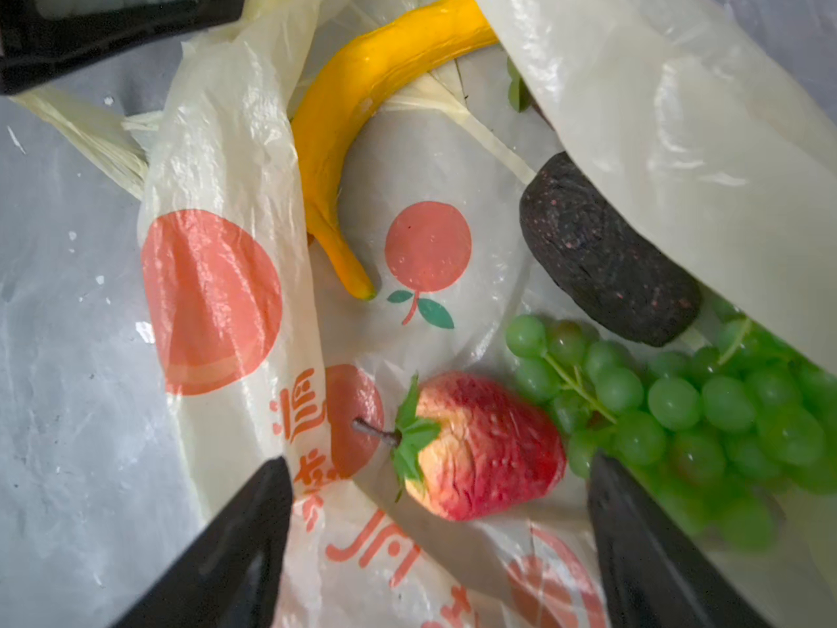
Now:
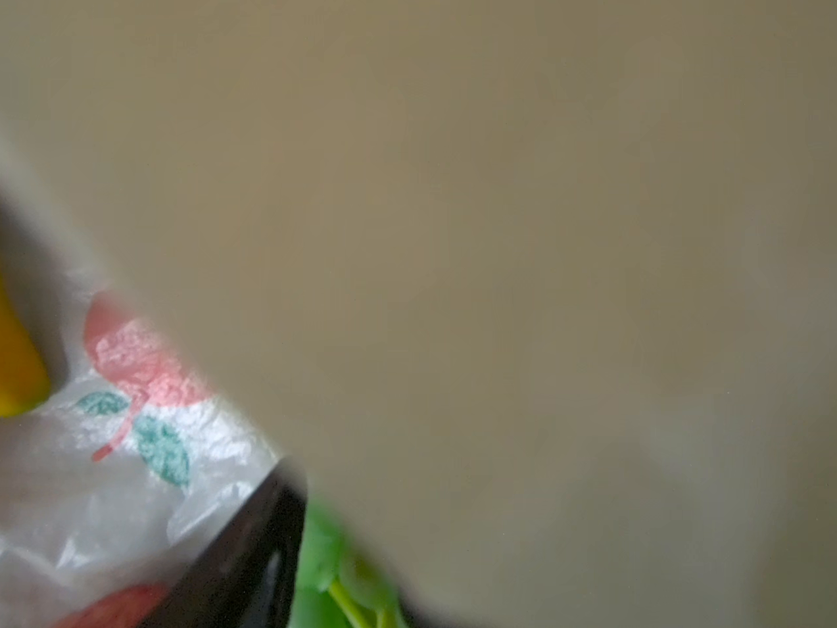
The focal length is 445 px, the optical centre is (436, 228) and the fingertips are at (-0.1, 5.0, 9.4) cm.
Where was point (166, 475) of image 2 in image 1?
[440, 325]
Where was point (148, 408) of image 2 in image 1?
[422, 294]
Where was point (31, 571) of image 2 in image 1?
[393, 373]
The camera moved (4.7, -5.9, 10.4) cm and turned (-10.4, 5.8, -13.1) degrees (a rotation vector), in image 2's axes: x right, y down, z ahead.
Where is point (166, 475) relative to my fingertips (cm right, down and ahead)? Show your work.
In image 1: (440, 325)
Lens distortion: small
Without the rotation = (440, 325) rotated by (10.4, -5.8, 13.1) degrees = (383, 237)
Disparity in y = 237 - 475 = -238 px
Pixels from centre = 237 - 228 = 9 px
Depth = (focal length * move down - pixels from centre * move ahead) / disparity = (445 * (-5.9) - 9 * 10.4) / (-238) = (-2625.5 - 93.6) / (-238) = -2719.1 / (-238) = 11.4 cm
Right of the camera: about -7.0 cm
Down from the camera: about 6.0 cm
Offset = (right, down, depth) - fingertips = (-7.0, 6.0, 11.4) - (-0.1, 5.0, 9.4) = (-6.9, 1.0, 2.0) cm
Is that point where the fingertips would close? no
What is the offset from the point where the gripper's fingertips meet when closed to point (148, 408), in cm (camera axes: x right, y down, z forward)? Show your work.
In image 1: (422, 294)
Lens distortion: small
Without the rotation = (422, 294) rotated by (10.4, -5.8, 13.1) degrees = (372, 204)
Disparity in x = 372 - 148 = 224 px
Pixels from centre = 372 - 436 = -64 px
Depth = (focal length * move right - pixels from centre * move ahead) / disparity = (445 * 4.7 - (-64) * 10.4) / 224 = (2091.5 - (-665.6)) / 224 = 2757.1 / 224 = 12.3 cm
Right of the camera: about -8.0 cm
Down from the camera: about 4.7 cm
Offset = (right, down, depth) - fingertips = (-8.0, 4.7, 12.3) - (-0.1, 5.0, 9.4) = (-7.9, -0.3, 2.9) cm
Is that point where the fingertips would close? no
